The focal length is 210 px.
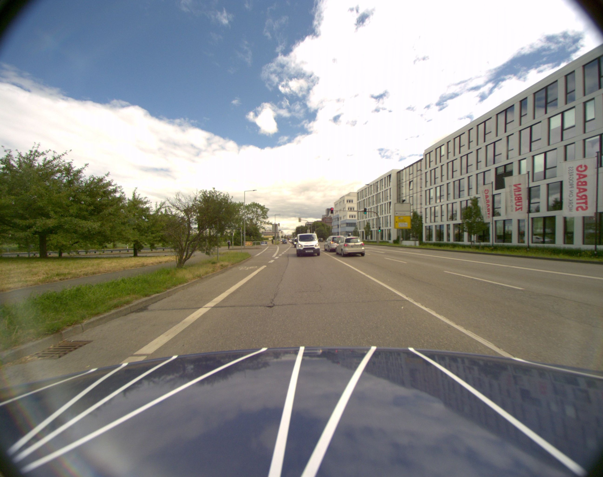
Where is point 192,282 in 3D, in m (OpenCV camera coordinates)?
(-4.02, 1.51, 7.76)

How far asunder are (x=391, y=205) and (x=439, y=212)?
16.7 metres

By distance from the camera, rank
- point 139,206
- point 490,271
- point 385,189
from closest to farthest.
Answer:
1. point 490,271
2. point 139,206
3. point 385,189

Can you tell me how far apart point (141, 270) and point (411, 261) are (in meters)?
15.3

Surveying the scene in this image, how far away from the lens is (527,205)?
18788 millimetres

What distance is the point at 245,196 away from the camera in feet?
124

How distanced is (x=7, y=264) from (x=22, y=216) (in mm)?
2828

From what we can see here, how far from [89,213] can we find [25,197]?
7.62 feet

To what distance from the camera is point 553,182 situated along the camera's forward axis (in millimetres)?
22264

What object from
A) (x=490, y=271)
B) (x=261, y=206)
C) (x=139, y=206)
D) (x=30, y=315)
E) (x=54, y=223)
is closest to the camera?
(x=30, y=315)

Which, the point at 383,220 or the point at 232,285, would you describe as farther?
the point at 383,220

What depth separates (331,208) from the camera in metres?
33.9

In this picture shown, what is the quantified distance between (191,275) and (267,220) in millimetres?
59924

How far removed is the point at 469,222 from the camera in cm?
2569

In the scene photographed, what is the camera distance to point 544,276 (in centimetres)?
758

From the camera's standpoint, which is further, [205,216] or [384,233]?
[384,233]

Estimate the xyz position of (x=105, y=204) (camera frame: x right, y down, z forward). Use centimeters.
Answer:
(-1201, -223, 1287)

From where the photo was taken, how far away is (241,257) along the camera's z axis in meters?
16.3

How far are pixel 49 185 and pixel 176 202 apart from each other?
10.2 meters

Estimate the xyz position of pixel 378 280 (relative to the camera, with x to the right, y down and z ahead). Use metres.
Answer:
(2.80, 1.46, 7.78)

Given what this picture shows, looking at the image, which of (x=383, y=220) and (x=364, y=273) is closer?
(x=364, y=273)

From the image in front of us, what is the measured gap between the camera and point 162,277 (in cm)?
753

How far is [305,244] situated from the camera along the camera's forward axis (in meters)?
17.4
